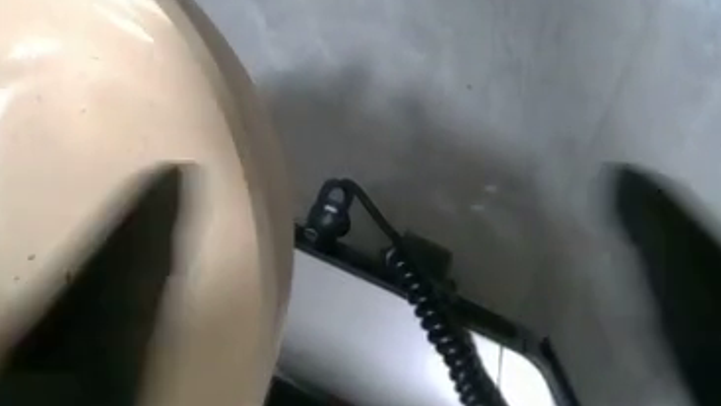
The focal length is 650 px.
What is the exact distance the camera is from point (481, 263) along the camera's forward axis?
67.9 centimetres

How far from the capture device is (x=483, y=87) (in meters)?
0.664

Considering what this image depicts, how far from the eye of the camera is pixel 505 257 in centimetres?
67.1

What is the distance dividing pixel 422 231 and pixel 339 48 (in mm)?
218

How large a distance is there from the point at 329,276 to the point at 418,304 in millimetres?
68

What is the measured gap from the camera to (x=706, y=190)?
2.021 ft

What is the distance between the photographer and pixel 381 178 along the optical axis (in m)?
0.700

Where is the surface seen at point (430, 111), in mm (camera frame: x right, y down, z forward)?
(73, -97, 681)

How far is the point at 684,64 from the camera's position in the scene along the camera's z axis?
24.10 inches

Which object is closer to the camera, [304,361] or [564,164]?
[304,361]

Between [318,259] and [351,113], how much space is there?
0.922 feet

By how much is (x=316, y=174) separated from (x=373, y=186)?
67 mm

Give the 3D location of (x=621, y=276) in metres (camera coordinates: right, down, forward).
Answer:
(0.259, 0.073, 0.644)

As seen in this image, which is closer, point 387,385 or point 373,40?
point 387,385

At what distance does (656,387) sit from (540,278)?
151mm

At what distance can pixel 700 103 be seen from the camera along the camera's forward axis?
611 millimetres

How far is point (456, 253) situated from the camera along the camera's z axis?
68.5 centimetres

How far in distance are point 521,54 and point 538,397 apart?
35.7 cm

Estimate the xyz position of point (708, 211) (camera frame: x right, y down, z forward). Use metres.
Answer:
(0.332, 0.008, 0.617)

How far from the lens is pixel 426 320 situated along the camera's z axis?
1.398 ft

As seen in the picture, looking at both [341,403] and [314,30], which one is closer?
[341,403]
